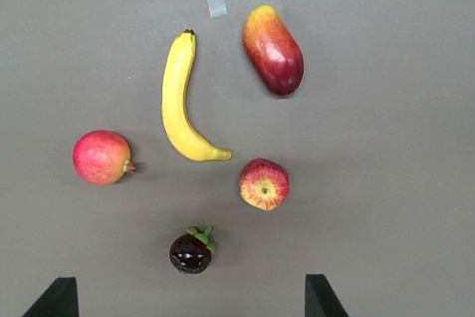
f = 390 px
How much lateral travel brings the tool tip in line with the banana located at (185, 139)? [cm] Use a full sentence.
The left/right gap between the gripper fingers and the banana located at (185, 139) measures 3.5 cm left.
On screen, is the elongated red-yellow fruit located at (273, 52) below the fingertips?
No.
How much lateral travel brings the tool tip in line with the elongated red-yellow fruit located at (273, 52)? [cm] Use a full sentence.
The left/right gap between the gripper fingers and the elongated red-yellow fruit located at (273, 52) measures 8.0 cm right.
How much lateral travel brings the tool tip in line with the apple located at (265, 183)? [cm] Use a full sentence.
The left/right gap between the gripper fingers and the apple located at (265, 183) measures 7.2 cm right.
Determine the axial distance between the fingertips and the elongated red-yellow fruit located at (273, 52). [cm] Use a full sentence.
The elongated red-yellow fruit located at (273, 52) lies ahead of the gripper tips, along the gripper axis, by 34.0 cm.
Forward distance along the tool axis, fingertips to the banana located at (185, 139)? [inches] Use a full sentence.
Moving straight along its axis, the tool tip reaches the level of the banana located at (185, 139) after 14.8 in.
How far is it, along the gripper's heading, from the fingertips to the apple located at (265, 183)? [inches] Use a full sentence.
In the gripper's forward direction, the gap from the tips to the apple located at (265, 183) measures 13.8 in.
